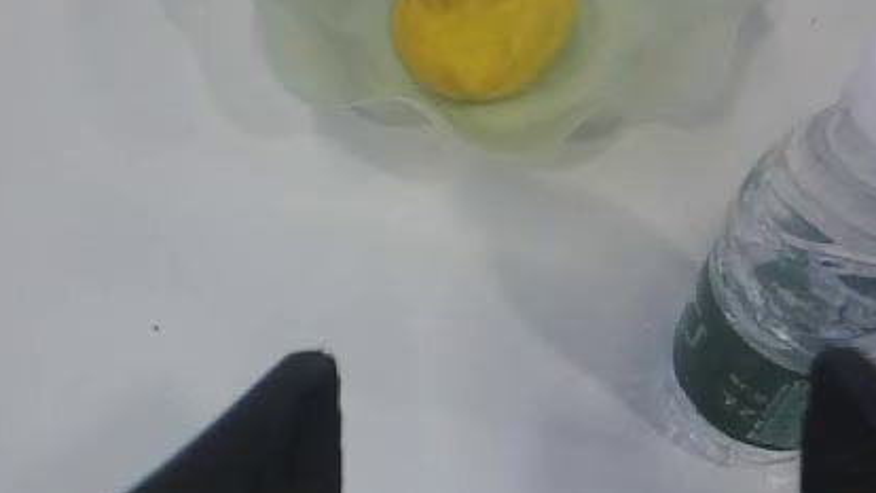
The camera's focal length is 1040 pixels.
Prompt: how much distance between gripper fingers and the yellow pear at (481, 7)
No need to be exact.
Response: 27cm.

